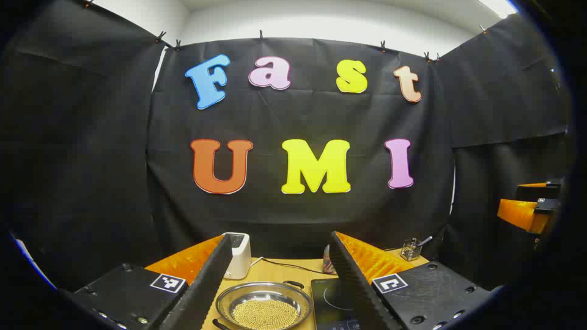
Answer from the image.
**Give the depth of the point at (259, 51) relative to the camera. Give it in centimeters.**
Roughly 89.0 cm from the viewpoint.

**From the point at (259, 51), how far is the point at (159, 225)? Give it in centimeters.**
Somewhere around 123.4 cm.

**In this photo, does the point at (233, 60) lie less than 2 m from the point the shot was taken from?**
Yes.

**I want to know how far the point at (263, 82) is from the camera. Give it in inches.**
It's about 35.7 in away.

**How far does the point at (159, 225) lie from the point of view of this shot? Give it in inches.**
33.5 in, roughly.

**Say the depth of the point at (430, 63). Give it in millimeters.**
917 mm or so.

